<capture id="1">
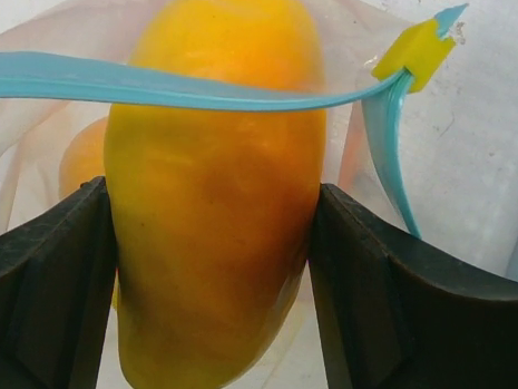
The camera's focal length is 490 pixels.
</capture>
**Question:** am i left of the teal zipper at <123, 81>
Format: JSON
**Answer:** {"estimate": false}

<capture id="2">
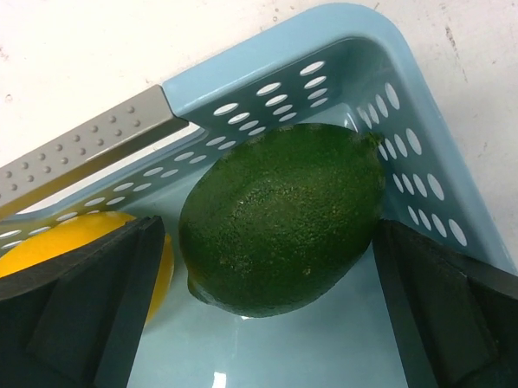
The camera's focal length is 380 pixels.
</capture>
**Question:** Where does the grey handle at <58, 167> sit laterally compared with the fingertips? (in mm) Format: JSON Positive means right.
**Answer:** {"right_mm": -62}

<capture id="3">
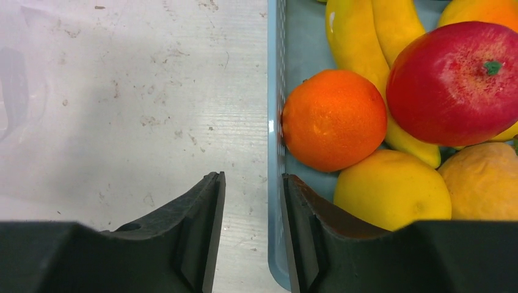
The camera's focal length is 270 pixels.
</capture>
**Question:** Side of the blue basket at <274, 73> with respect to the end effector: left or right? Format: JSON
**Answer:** {"estimate": "right"}

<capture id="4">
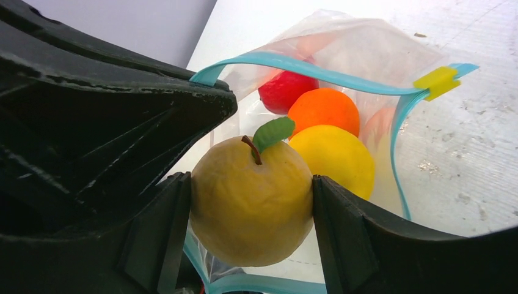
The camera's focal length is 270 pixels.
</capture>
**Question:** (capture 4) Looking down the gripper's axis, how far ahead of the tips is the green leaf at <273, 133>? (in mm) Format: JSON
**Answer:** {"estimate_mm": 11}

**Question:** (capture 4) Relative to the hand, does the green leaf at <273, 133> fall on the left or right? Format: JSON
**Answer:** {"estimate": "right"}

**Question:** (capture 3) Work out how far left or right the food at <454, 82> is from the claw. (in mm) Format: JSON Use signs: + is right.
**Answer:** {"right_mm": 108}

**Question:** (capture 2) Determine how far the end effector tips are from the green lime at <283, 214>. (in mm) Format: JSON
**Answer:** {"estimate_mm": 25}

